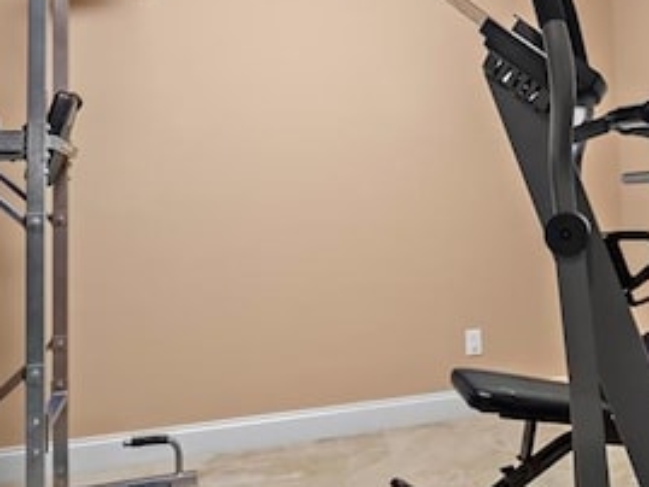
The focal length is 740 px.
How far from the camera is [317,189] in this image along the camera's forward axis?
129 inches

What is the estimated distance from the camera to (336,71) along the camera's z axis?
3267mm

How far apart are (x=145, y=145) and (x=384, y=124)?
97 cm

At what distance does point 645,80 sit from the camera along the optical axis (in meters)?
3.18

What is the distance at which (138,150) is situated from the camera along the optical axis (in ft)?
10.4

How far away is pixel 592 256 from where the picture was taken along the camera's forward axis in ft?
3.32

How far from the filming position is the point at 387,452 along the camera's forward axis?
9.85 ft

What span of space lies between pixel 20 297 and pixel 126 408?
0.57m

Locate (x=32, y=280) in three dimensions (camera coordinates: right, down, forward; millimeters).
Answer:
(-755, 94, 2237)

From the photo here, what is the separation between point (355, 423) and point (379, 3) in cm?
184

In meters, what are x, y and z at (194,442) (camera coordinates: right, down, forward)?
(-0.48, 0.78, 3.17)

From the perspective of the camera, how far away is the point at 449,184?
334 centimetres

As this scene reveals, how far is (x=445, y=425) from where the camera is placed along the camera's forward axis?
3.27 m

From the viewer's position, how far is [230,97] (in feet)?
10.5

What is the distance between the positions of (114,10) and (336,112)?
0.94 metres

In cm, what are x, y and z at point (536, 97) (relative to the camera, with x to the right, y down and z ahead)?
(31, -21, 104)

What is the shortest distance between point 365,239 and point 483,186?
0.60 m

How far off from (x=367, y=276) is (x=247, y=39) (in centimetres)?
112
